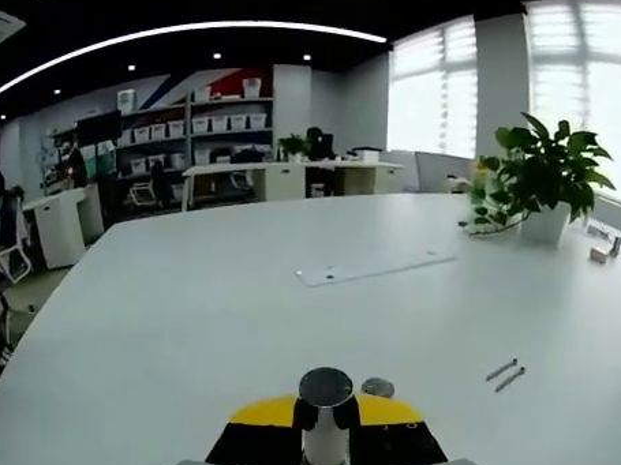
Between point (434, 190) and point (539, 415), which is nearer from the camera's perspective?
point (539, 415)

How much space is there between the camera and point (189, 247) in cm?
55.3

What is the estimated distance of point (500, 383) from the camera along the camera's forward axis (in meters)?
0.201

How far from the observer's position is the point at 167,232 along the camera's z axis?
666 millimetres

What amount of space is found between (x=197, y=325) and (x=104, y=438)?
176mm

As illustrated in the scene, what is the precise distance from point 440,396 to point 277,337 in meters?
0.174

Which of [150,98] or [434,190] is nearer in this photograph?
[434,190]

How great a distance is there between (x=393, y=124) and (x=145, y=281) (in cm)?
426.0

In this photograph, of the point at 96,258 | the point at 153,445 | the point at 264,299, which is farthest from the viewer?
the point at 96,258

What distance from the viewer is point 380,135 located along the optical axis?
4.343 meters

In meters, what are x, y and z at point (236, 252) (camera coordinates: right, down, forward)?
(-0.137, 0.036, 0.523)

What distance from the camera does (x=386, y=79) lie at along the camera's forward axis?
3981 millimetres

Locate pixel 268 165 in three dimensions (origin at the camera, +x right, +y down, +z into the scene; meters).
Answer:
(-0.423, -0.677, 2.833)

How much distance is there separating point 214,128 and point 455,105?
3914mm

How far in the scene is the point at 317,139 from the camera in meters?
3.700

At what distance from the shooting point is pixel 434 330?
0.963 ft

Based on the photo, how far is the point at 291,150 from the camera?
10.921 feet

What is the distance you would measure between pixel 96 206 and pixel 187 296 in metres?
3.712

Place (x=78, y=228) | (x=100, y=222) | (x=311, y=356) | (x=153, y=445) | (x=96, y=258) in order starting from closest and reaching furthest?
(x=153, y=445), (x=311, y=356), (x=96, y=258), (x=78, y=228), (x=100, y=222)

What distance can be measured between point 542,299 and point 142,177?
564.9 centimetres

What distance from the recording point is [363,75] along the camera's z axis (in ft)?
14.952

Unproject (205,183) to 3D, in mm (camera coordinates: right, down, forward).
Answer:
(-1839, -899, 4812)

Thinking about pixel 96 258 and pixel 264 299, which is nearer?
pixel 264 299
